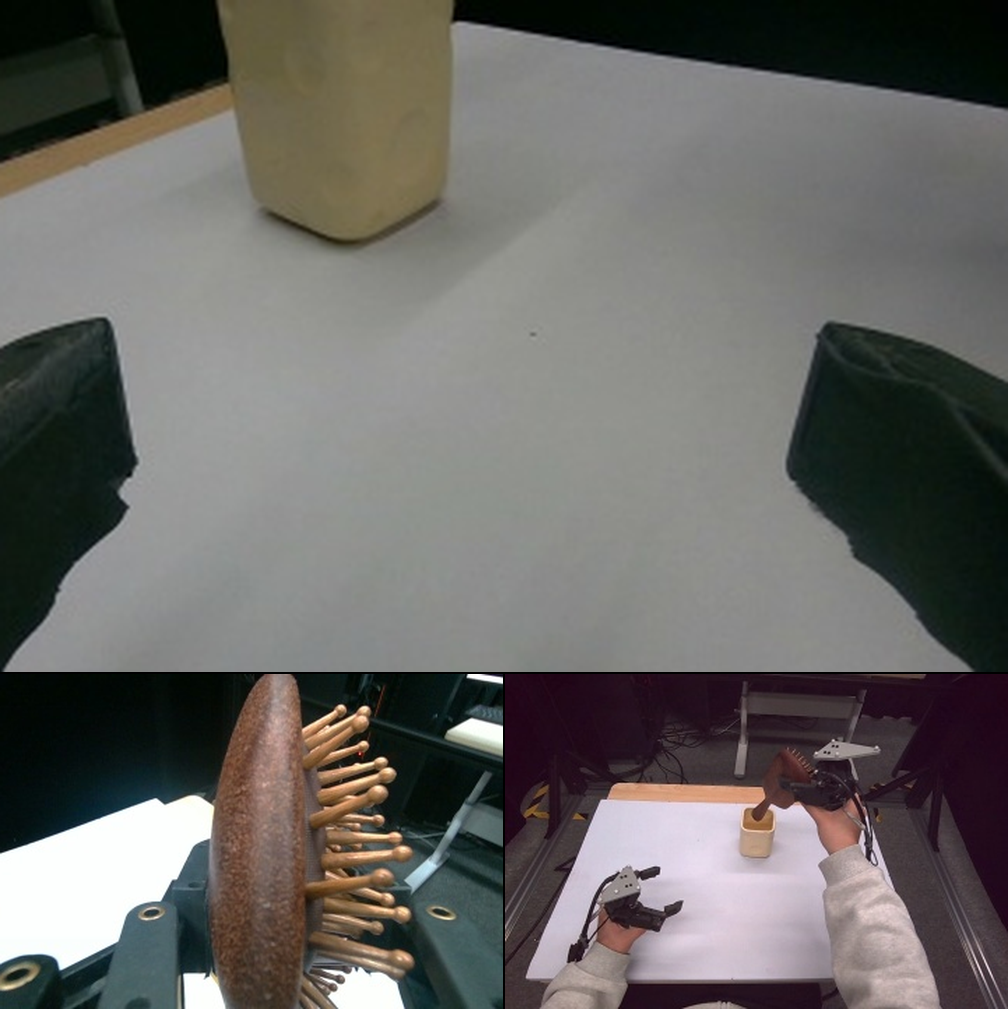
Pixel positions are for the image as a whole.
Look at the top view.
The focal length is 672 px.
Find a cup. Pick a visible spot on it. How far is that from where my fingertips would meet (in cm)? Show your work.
Where the fingertips would meet: pixel (443, 341), depth ~ 10.8 cm
Cup: pixel (349, 115), depth ~ 27.4 cm
Ahead = object depth - fingertip depth = 27.4 - 10.8 = 16.6 cm
Right of the fingertips ~ -3.1 cm
Down from the fingertips ~ -10.0 cm
Total distance = sqrt(ahead**2 + right**2 + down**2) = sqrt(16.6**2 + (-3.1)**2 + (-10.0)**2) = 19.6 cm
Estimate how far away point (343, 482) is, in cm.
21.1
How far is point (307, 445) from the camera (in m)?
0.224
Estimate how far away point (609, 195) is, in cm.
36.0
